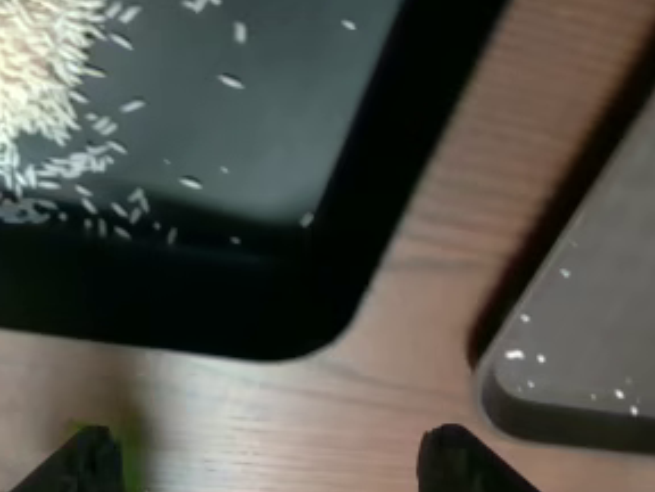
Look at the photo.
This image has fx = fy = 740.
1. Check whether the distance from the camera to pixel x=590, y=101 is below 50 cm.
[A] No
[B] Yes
[B] Yes
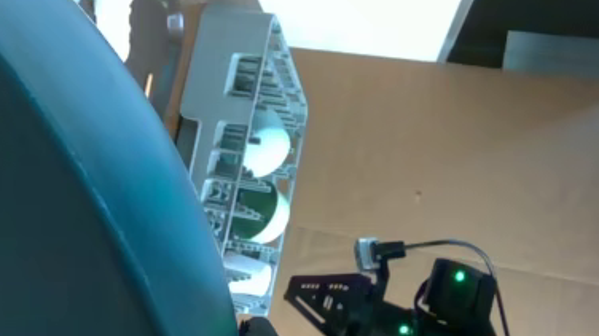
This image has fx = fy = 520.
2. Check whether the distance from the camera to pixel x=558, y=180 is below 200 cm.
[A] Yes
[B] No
[A] Yes
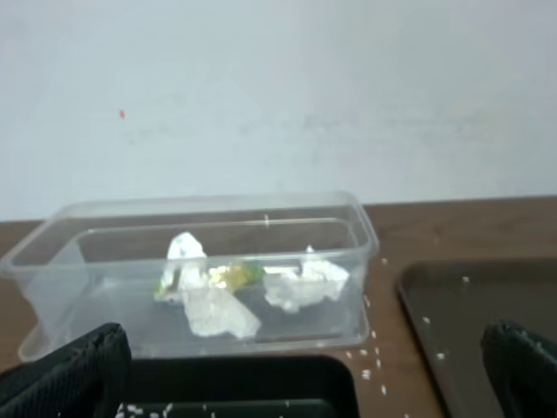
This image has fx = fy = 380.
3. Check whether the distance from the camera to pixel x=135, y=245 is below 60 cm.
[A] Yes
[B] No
[A] Yes
